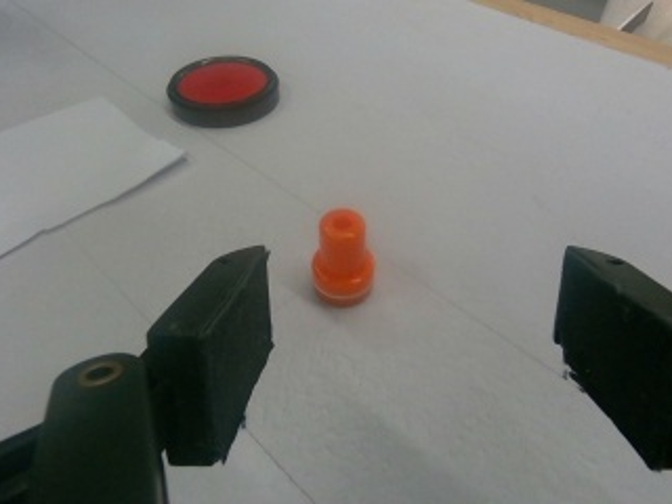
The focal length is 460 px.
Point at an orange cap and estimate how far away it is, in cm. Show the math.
Position in the image: (345, 257)
Endpoints: (336, 303), (354, 210)
Size in pixels = sqrt((354 - 336)^2 + (303 - 210)^2) = 95 px
Real size ≈ 3.9 cm
Distance = focal length * real size / size in pixels = 460 * 3.9 / 95 = 18.9 cm
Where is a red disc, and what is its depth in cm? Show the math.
Position in the image: (221, 82)
Endpoints: (179, 82), (267, 82)
Size in pixels = 267 - 179 = 88 px
Real size ≈ 5.6 cm
Distance = focal length * real size / size in pixels = 460 * 5.6 / 88 = 29.3 cm
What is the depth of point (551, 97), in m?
0.314
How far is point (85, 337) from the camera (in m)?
0.179
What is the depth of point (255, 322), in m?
0.090
